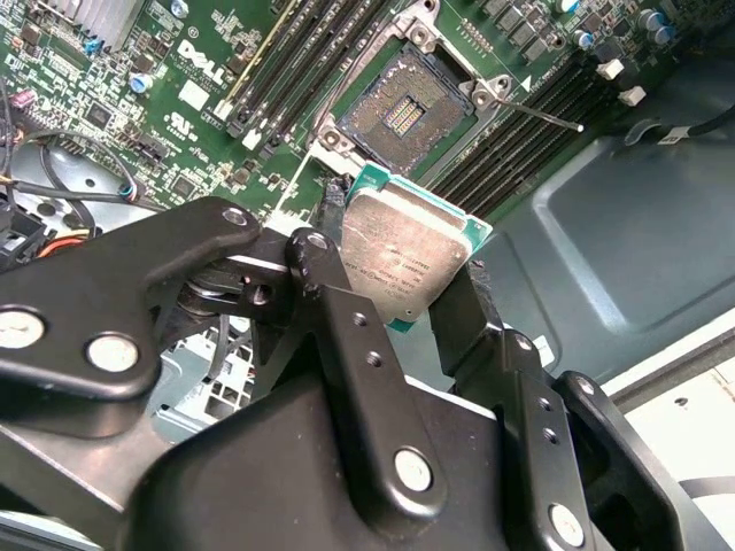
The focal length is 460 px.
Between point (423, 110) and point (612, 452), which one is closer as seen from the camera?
point (612, 452)

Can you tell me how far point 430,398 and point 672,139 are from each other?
209 millimetres

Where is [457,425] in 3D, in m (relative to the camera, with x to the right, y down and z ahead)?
(0.017, 0.028, 0.084)

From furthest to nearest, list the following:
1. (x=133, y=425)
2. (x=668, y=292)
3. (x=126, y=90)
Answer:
(x=126, y=90) → (x=668, y=292) → (x=133, y=425)

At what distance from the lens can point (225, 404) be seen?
0.305 m

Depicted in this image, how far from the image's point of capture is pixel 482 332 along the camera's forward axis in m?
0.123

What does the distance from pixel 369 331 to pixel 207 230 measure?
42 mm

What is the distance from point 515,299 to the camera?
0.240m

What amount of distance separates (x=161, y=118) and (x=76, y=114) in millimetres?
48

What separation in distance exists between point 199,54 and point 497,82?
15.9 centimetres

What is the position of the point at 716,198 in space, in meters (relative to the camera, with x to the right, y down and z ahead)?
(0.144, -0.031, 0.184)

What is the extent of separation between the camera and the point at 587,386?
108 millimetres

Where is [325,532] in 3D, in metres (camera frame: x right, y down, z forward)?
(-0.005, 0.033, 0.058)

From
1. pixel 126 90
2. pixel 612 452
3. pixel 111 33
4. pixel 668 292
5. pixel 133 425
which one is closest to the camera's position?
pixel 133 425

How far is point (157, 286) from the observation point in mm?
81

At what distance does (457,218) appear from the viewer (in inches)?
5.50

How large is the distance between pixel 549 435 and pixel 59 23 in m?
0.286

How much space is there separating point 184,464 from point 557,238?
0.755ft

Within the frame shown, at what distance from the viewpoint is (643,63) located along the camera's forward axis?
23.6cm

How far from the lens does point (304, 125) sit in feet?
0.842

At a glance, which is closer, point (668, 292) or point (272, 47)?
point (668, 292)

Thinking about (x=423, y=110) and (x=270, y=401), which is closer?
(x=270, y=401)

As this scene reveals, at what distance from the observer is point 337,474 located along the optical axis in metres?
0.065
